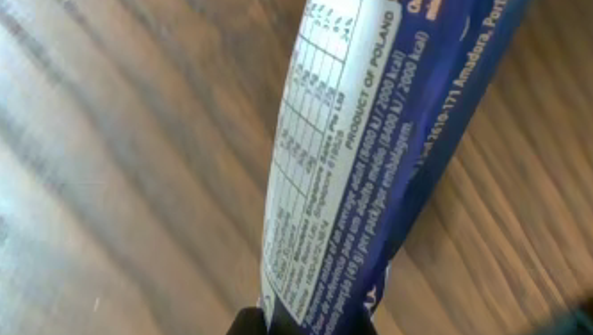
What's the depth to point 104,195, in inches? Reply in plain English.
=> 5.2 inches.
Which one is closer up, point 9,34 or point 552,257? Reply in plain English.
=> I'd say point 9,34.
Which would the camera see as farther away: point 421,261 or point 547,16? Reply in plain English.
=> That would be point 421,261.
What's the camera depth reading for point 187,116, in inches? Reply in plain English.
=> The depth is 5.0 inches.
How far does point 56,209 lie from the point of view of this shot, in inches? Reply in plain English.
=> 5.2 inches from the camera.
